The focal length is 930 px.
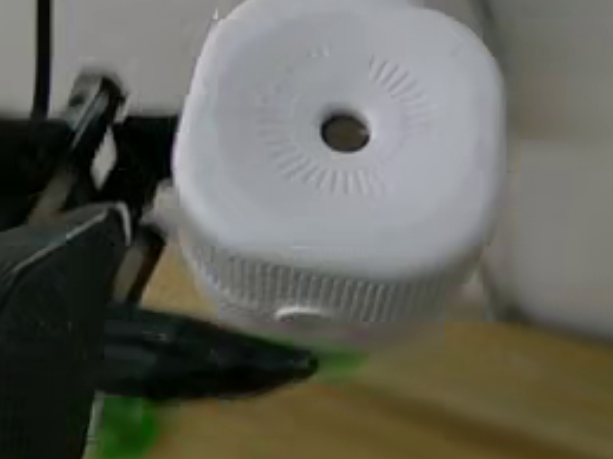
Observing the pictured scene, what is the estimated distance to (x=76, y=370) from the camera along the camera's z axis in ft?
0.297

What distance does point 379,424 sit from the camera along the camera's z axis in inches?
17.95

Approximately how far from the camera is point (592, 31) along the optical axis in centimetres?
31.1

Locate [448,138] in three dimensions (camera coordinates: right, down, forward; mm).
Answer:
(23, -14, 146)

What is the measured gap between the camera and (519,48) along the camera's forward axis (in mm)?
336

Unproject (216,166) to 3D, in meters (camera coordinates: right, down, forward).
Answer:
(-0.013, -0.009, 0.142)

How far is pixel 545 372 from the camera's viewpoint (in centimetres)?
43.7

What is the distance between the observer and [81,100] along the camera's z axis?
285 mm

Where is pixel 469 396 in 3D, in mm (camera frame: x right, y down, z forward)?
(78, 79, 445)

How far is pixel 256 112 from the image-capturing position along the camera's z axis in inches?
5.82

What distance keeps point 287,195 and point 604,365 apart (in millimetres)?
324

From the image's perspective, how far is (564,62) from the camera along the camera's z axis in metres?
0.329

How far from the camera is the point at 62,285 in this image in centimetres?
8.8
